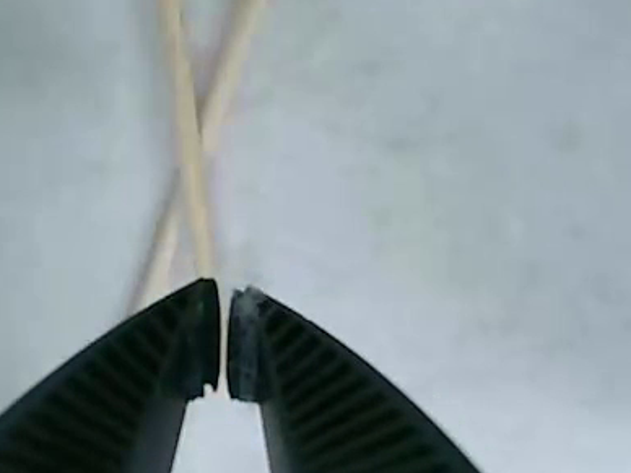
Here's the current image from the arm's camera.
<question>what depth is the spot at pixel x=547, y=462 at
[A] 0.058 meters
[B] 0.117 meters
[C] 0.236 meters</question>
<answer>[C]</answer>
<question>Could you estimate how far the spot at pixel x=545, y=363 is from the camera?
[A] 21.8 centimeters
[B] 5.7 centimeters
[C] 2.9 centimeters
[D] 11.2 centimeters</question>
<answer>[A]</answer>
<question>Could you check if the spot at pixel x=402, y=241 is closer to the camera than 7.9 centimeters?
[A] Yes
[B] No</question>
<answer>[B]</answer>
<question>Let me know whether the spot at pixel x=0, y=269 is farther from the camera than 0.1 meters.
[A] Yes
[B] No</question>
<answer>[A]</answer>
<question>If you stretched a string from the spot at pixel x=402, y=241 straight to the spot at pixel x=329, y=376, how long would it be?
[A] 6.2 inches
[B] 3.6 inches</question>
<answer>[B]</answer>
